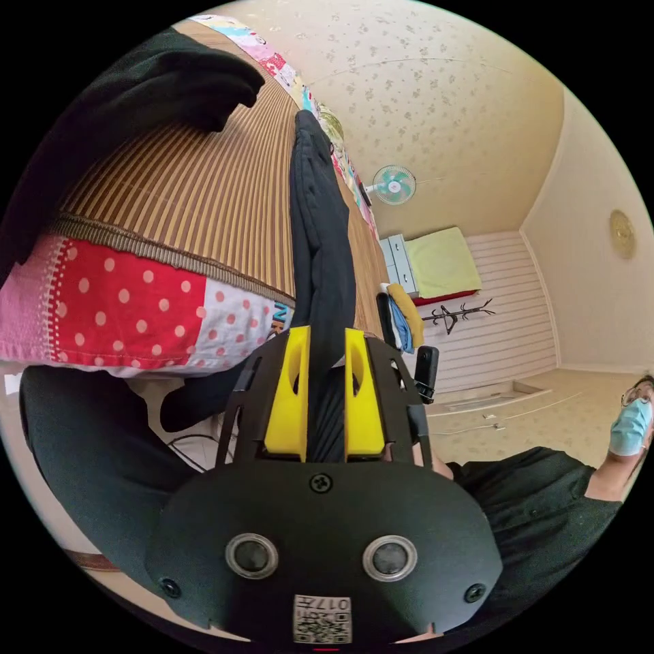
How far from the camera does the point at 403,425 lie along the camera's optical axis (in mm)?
67

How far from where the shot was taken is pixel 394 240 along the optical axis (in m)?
2.143

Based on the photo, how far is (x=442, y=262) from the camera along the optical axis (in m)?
2.036

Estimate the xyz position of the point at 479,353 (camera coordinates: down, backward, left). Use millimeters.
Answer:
(251, -2095, -1997)

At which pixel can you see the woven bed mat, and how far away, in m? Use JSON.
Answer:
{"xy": [204, 184], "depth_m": 0.116}

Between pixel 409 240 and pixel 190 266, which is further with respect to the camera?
pixel 409 240

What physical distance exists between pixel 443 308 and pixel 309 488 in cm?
265.8

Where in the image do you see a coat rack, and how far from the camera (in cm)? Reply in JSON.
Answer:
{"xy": [453, 315], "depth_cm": 214.6}

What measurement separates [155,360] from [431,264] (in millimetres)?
2578

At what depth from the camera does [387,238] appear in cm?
218.1

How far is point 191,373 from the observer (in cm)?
15.5

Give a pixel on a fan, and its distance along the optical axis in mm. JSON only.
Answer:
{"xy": [394, 184], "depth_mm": 1176}

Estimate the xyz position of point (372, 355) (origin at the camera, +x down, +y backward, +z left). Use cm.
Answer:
(1.1, -9.9, -2.3)

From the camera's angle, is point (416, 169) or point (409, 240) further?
point (409, 240)

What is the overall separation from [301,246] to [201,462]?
0.805 meters

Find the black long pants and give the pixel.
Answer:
(320, 238)

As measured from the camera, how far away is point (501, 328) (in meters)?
1.952

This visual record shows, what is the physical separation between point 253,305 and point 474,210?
268.6 cm

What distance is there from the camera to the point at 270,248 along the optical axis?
0.194 meters

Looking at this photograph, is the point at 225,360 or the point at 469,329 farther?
the point at 469,329

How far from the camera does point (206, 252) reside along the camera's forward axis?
0.120 m
